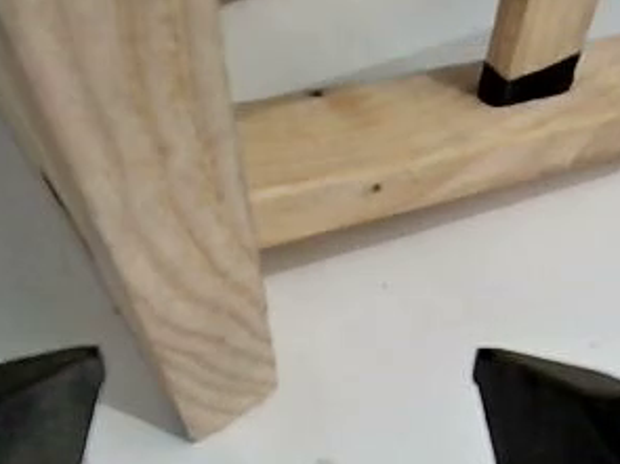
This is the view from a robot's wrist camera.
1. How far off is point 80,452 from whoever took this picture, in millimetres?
Its depth is about 90 mm.
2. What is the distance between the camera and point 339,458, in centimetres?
It's roughly 14.1 cm from the lens.
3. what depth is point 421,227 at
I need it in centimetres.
Somewhere near 20.1 cm.
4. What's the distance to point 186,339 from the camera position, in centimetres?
11.7 cm.
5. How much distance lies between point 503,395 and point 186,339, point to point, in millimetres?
Around 57 mm, point to point.
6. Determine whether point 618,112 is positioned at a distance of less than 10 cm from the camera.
No
